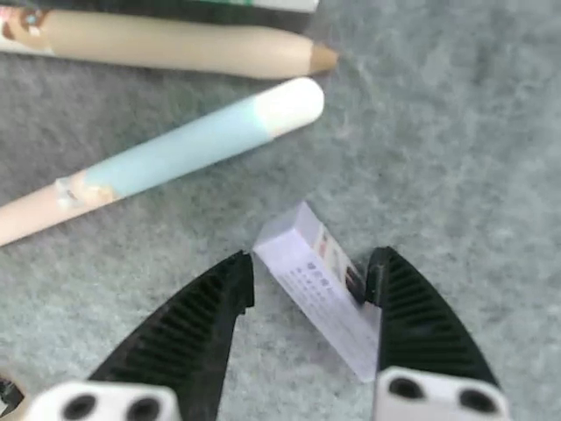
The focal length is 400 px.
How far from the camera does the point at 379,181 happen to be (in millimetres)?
106

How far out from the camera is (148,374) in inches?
3.29

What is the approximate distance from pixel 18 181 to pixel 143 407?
9.0 centimetres

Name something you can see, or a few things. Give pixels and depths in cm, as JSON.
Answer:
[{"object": "pen", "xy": [175, 145], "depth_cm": 9.9}, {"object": "tan pencil", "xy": [175, 43], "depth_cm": 8.8}, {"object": "small pale eraser", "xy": [320, 294], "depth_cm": 11.0}]

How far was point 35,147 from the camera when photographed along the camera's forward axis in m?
0.119

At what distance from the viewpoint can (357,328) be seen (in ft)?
0.377

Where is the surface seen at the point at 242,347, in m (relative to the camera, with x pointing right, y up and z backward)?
(-0.013, -0.053, -0.150)

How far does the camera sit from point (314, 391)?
0.156 m

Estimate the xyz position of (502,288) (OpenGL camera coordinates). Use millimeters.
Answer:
(66, -24, -117)

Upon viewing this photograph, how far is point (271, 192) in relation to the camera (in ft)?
0.371

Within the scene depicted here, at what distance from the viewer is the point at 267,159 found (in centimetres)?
10.8

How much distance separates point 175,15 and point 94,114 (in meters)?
0.037

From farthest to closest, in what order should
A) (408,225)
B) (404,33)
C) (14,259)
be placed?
(14,259), (408,225), (404,33)

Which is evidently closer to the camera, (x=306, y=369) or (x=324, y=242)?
(x=324, y=242)

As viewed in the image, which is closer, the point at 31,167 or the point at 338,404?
the point at 31,167

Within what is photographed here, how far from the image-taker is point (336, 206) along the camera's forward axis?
0.367 ft
